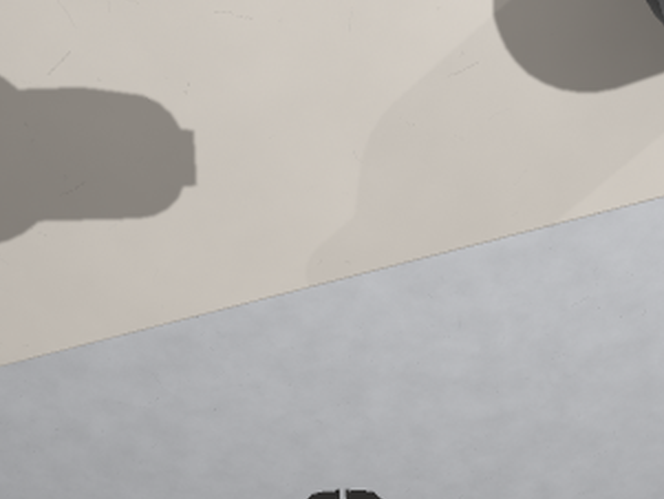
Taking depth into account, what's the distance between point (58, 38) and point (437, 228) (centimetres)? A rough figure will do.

About 15 cm.

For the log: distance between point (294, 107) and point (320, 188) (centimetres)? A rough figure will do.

roughly 3 cm

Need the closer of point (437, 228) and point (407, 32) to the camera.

Point (407, 32), I think.

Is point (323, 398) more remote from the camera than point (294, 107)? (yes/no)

Yes

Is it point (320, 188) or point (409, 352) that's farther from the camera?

Farther: point (409, 352)

